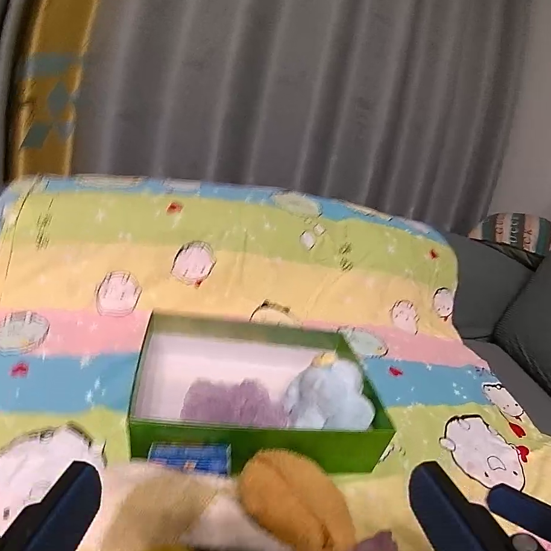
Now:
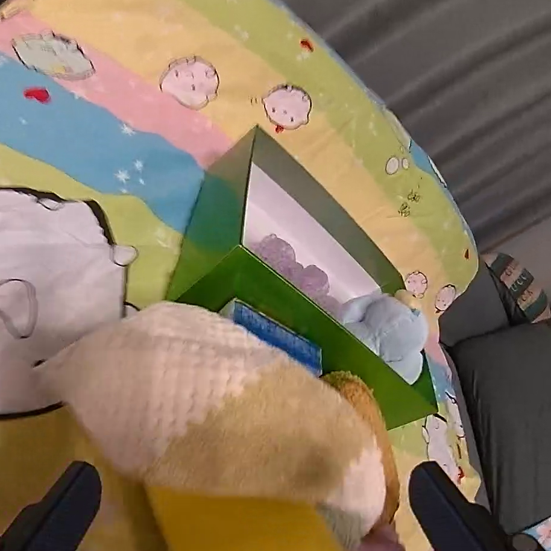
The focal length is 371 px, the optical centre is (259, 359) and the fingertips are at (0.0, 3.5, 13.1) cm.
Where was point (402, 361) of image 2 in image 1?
[341, 411]
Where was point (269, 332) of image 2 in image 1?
[178, 453]
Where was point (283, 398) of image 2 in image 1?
[148, 494]
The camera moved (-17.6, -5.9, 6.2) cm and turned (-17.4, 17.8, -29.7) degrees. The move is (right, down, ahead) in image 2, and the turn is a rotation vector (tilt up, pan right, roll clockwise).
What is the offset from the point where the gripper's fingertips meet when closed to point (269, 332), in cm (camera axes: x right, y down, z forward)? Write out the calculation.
In image 1: (178, 453)
Lens distortion: small
Corrected for the turn = (178, 453) rotated by (17.4, -17.8, 29.7) degrees = (38, 256)
Parallax in x = 38 − 269 = -231 px
Pixels from centre = 38 − 259 = -221 px
Depth = (focal length × move right − pixels from centre × move ahead) / parallax = (371 × (-17.6) − (-221) × 6.2) / (-231) = (-6529.6 − (-1370.2)) / (-231) = -5159.4 / (-231) = 22.3 cm
Right of the camera = (x − centre x) × depth / focal length = (269 − 259) × 22.3 / 371 = 0.6 cm
Down from the camera = (y − centre y) × depth / focal length = (332 − 359) × 22.3 / 371 = -1.6 cm
From the fingertips = (right, down, depth) − fingertips = (0.6, -1.6, 22.3) − (0.0, 3.5, 13.1) = (0.6, -5.1, 9.2) cm
Would closing now pinch that exact spot? no
